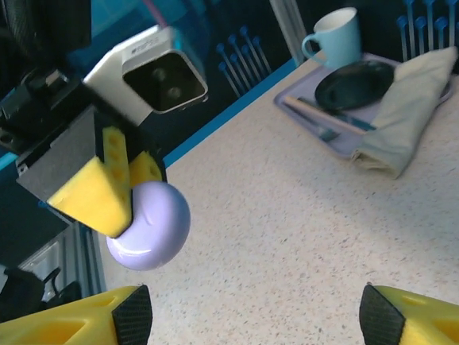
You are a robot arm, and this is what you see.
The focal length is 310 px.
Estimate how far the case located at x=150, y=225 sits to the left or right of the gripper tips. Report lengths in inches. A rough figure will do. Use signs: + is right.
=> -2
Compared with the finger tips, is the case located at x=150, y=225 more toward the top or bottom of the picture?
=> top
